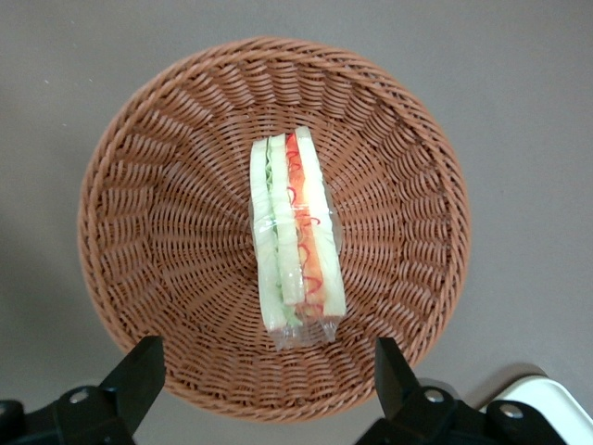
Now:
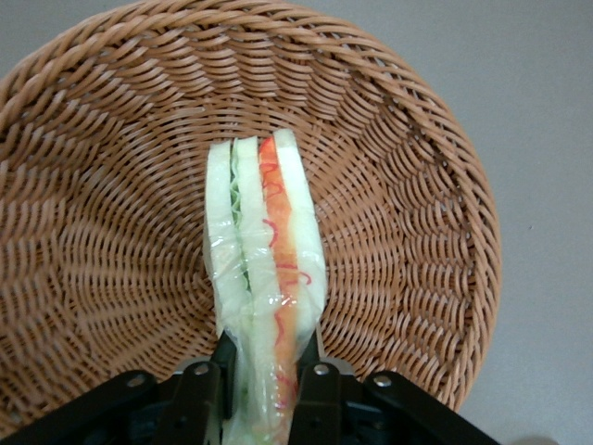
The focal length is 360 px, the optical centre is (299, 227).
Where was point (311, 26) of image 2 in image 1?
[323, 55]
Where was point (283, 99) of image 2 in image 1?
[304, 105]
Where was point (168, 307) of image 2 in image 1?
[228, 262]
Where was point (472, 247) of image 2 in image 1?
[447, 202]
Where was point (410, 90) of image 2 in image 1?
[394, 93]
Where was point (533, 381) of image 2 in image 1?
[514, 316]
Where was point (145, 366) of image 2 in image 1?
[213, 308]
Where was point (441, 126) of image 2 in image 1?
[418, 117]
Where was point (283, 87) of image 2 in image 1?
[304, 97]
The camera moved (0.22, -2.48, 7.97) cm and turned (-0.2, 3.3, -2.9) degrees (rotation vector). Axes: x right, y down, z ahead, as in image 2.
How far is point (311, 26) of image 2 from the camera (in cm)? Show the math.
Match in image 1: (323, 55)
Lens distortion: small
Corrected for the turn = (323, 55) rotated by (0.2, -3.3, 2.9) degrees = (311, 55)
Shift in y = 55 − 26 = 29 px
Pixels from centre = 55 − 227 = -172 px
Depth = (focal length × move down − pixels from centre × move ahead) / shift = (360 × (-2.48) − (-172) × 7.97) / 29 = (-892.8 − (-1370.84)) / 29 = 478.04 / 29 = 16.5 cm
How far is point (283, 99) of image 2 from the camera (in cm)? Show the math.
Match in image 1: (304, 105)
Lens distortion: small
Corrected for the turn = (304, 105) rotated by (0.2, -3.3, 2.9) degrees = (289, 103)
Shift in x = 289 − 283 = 6 px, too small to triangulate
Estimated depth ≈ 21.0 cm
